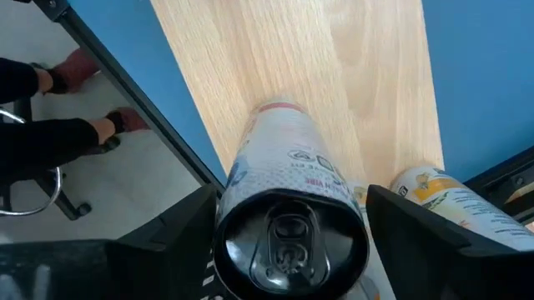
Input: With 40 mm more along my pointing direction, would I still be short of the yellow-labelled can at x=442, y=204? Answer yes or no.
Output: Yes.
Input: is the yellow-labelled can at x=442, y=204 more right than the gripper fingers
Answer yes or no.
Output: Yes.
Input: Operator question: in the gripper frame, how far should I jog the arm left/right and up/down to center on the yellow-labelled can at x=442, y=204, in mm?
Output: 117 mm to the right; 52 mm down.
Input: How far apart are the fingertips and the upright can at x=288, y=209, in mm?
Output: 25 mm.
